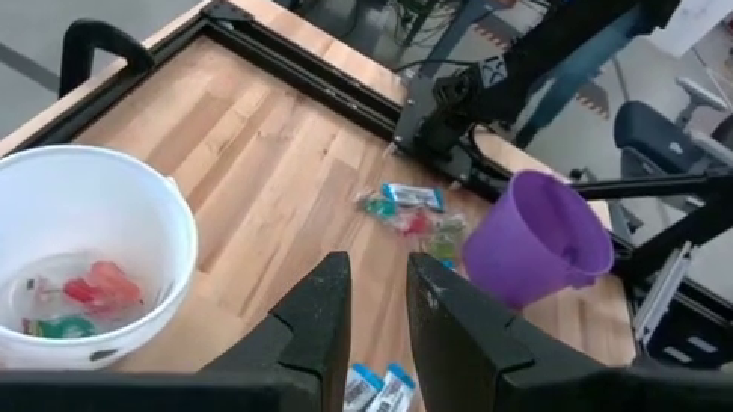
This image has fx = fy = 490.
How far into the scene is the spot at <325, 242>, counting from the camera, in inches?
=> 21.3
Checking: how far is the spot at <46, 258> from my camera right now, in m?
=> 0.371
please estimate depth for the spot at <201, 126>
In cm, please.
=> 55.9
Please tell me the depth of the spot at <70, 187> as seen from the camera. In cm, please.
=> 34.4
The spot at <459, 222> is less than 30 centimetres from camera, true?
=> no
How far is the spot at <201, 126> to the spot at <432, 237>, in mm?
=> 315
